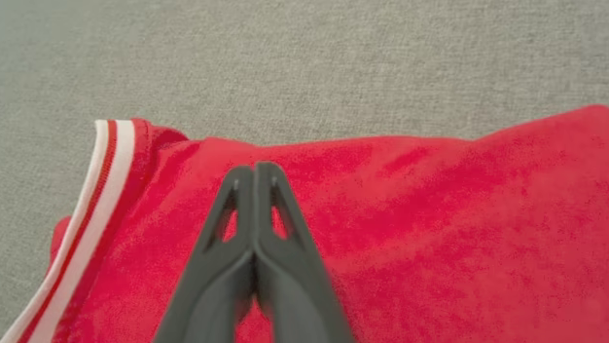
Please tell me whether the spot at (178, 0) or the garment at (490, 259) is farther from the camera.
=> The spot at (178, 0)
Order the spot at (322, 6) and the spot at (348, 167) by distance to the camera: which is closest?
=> The spot at (348, 167)
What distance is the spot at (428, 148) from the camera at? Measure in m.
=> Roughly 0.167 m
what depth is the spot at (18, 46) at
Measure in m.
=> Roughly 0.353 m
